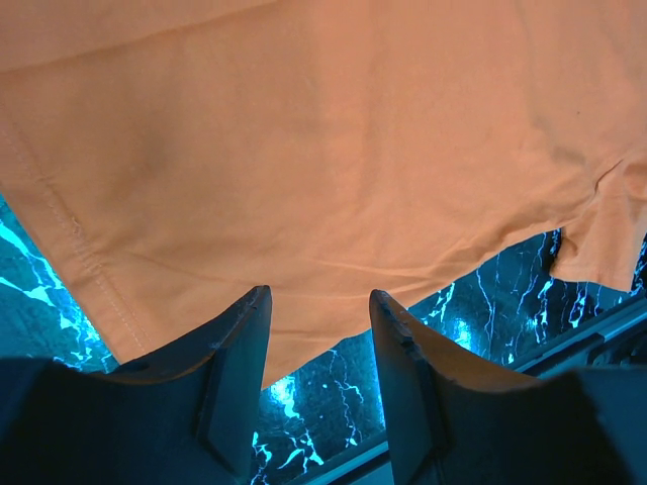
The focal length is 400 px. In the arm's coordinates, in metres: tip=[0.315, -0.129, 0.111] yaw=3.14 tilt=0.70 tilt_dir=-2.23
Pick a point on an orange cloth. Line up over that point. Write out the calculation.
Orange cloth: at (331, 151)
Going straight down, the gripper lands at: (244, 229)
Offset right in the picture ~ 0.055 m
Offset up in the picture ~ 0.043 m
Picture right, in the arm's axes = (cos(yaw), sin(yaw)) = (cos(3.14), sin(3.14)) = (-1.000, 0.002)
Picture up, in the arm's axes = (-sin(yaw), cos(yaw)) = (-0.002, -1.000)
Move = offset right * picture right + offset up * picture up = 0.055 * (-1.000, 0.002) + 0.043 * (-0.002, -1.000) = (-0.055, -0.043) m
Goal = tip + move = (0.315, -0.129) + (-0.055, -0.043) = (0.260, -0.172) m
Distance to move = sqrt((-0.055)**2 + (-0.043)**2) = 0.070 m
Lined up before moving (within 0.02 m)? 0.070 >= 0.02, so no
